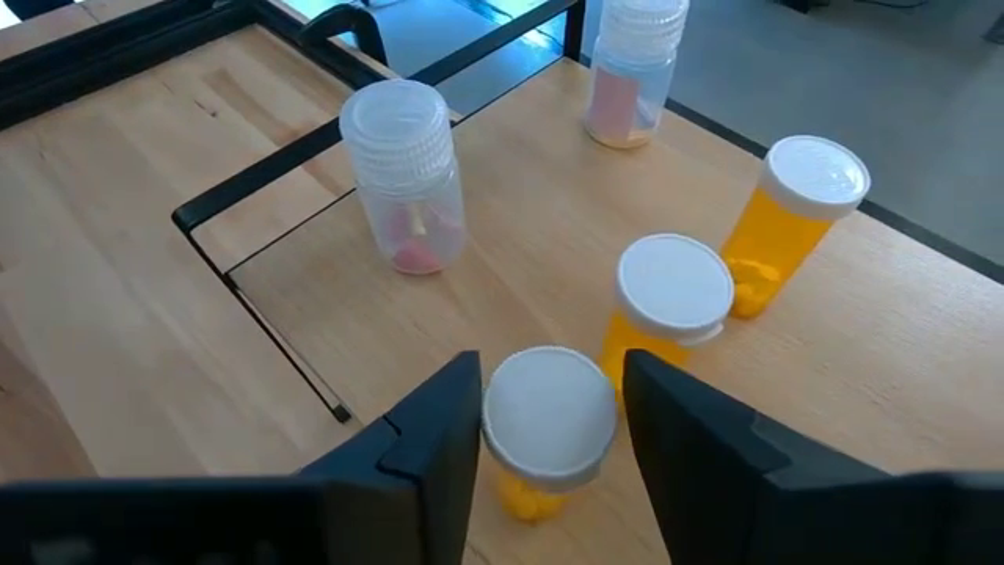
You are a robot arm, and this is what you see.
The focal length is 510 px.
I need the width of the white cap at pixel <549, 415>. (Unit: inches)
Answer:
1 in
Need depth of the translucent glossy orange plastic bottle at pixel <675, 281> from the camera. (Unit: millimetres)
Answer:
113 mm
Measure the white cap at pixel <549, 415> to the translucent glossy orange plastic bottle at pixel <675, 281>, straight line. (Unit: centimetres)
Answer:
4 cm
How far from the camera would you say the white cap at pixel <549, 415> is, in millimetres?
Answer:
94 mm
